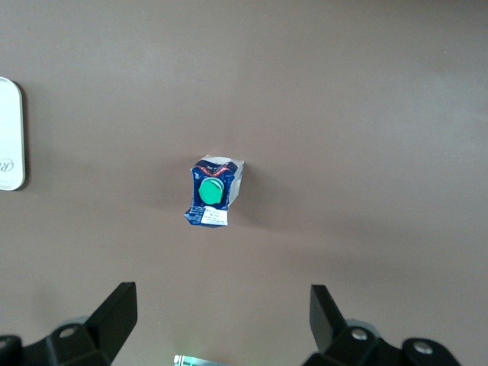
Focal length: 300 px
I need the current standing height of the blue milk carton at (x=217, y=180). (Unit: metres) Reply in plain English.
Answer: The blue milk carton at (x=217, y=180) rises 0.206 m from the tabletop.
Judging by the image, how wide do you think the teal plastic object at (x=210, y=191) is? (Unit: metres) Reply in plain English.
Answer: Edge to edge, the teal plastic object at (x=210, y=191) spans 0.033 m.
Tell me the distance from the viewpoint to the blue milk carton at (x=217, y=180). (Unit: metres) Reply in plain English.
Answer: From the viewpoint of this photo, the blue milk carton at (x=217, y=180) is 0.387 m away.
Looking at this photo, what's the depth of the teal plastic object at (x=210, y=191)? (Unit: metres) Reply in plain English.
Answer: Measured from the camera, the teal plastic object at (x=210, y=191) is 0.385 m away.
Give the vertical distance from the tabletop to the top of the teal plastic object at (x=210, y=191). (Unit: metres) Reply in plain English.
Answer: Measured up from the tabletop, the highest point of the teal plastic object at (x=210, y=191) is at 0.206 m.
